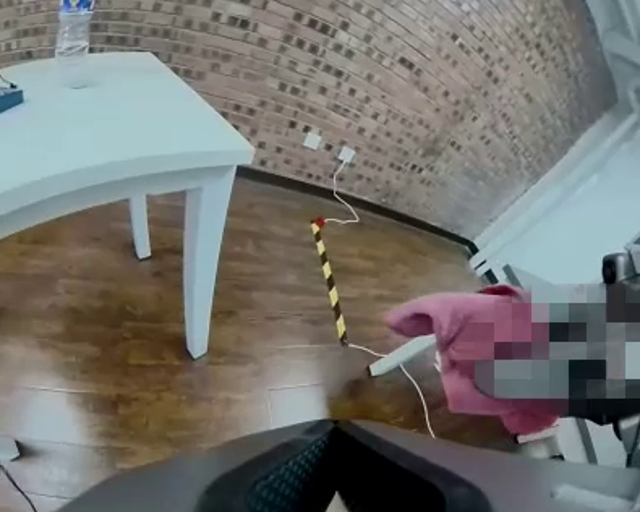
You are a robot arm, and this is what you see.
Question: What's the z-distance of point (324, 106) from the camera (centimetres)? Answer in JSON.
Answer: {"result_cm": 137.9}

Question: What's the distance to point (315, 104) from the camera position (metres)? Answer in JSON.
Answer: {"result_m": 1.362}

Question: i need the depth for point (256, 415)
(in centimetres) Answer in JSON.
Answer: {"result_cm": 72.1}

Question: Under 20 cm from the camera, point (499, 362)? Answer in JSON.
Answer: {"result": true}

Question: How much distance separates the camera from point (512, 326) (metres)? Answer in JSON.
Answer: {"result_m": 0.118}

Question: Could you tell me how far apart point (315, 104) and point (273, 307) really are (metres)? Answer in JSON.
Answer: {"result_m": 1.159}

